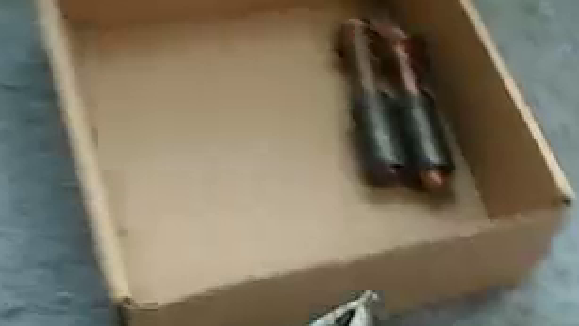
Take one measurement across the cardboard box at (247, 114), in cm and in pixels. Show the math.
Actual size: about 15.3 cm
Edge pixels: (75, 157), (496, 53)
Apparent size = sqrt((496 - 75)^2 + (157 - 53)^2) = 434 px
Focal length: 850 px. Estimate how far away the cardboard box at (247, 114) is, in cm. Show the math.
Depth = focal length * actual size / apparent size = 850 * 15.3 / 434 = 30.0 cm
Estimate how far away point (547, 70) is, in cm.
40.2
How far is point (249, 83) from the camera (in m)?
0.354
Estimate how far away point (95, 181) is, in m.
0.256
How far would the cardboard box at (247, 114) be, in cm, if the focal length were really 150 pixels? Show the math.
Depth = focal length * actual size / apparent size = 150 * 15.3 / 434 = 5.3 cm
